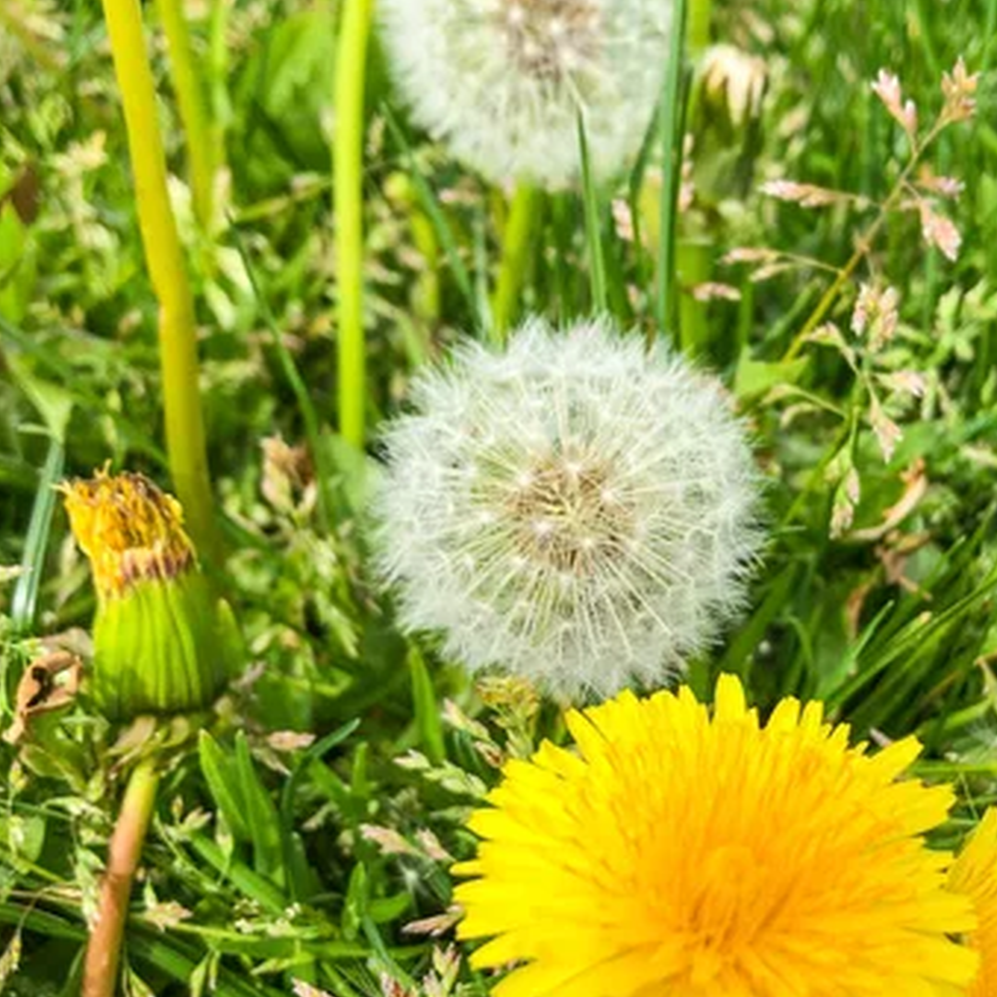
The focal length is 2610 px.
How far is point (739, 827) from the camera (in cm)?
23.3
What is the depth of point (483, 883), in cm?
23.6
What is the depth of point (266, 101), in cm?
39.1
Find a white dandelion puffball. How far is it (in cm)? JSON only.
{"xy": [569, 510], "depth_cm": 28.8}
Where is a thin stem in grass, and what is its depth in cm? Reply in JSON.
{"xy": [357, 151], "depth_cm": 33.8}
